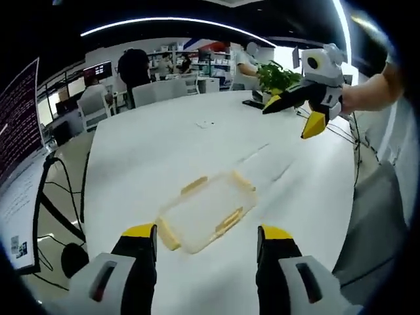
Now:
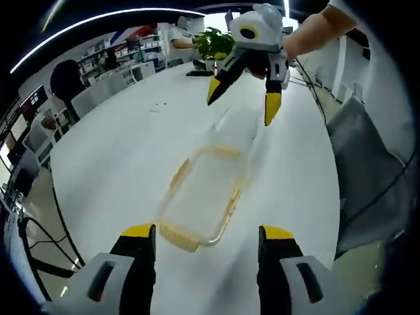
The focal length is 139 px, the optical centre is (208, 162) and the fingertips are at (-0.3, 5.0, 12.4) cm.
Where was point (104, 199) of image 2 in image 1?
[125, 183]
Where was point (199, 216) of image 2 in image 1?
[192, 226]
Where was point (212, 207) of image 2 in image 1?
[206, 223]
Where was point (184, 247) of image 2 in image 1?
[167, 244]
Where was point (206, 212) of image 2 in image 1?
[199, 225]
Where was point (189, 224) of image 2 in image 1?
[180, 229]
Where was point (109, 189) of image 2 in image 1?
[133, 177]
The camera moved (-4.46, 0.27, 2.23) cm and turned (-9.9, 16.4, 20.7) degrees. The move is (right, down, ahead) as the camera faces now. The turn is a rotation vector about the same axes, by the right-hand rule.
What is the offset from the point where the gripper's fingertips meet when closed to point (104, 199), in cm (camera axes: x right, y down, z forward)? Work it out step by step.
In image 1: (125, 183)
Lens distortion: too large to triangulate
Depth by eye ≈ 22.2 cm
Right of the camera ≈ -21.5 cm
Down from the camera ≈ 7.7 cm
From the fingertips = (right, down, depth) − fingertips = (-21.5, 7.7, 22.2) − (-0.3, 5.0, 12.4) = (-21.2, 2.7, 9.8) cm
Between the fingers? no
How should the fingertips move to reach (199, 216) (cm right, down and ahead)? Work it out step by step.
In image 1: (192, 226)
Lens distortion: small
Without the rotation = (192, 226) rotated by (9.9, -16.4, -20.7) degrees = (172, 210)
Disparity in x = 172 − 199 = -27 px
Pixels from centre = 172 − 208 = -36 px
Depth = (focal length × move right − pixels from centre × move ahead) / disparity = (139 × (-4.46) − (-36) × 2.23) / (-27) = (-619.94 − (-80.28)) / (-27) = -539.66 / (-27) = 20.0 cm
Right of the camera ≈ -1.3 cm
Down from the camera ≈ 8.1 cm
From the fingertips = (right, down, depth) − fingertips = (-1.3, 8.1, 20.0) − (-0.3, 5.0, 12.4) = (-1.0, 3.1, 7.6) cm
Between the fingers? no
